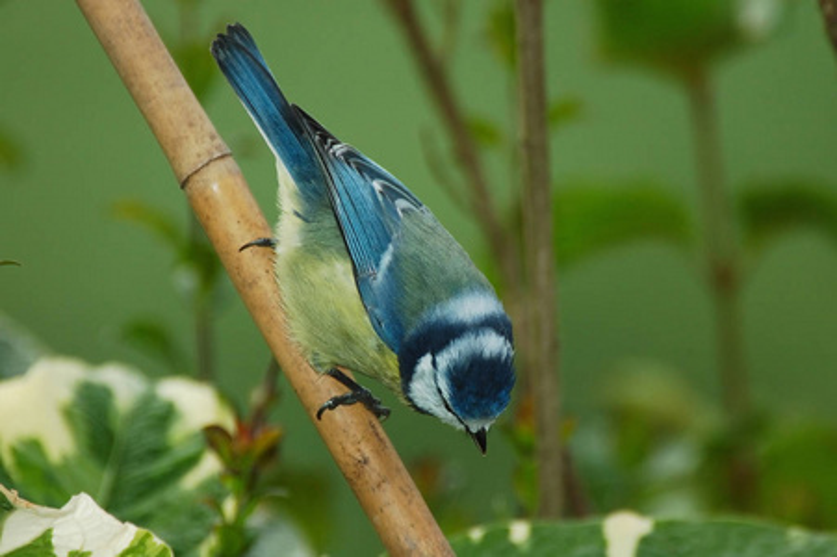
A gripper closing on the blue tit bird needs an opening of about 3.9 centimetres.
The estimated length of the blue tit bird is 10.8 centimetres.
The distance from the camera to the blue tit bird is 38.8 centimetres.
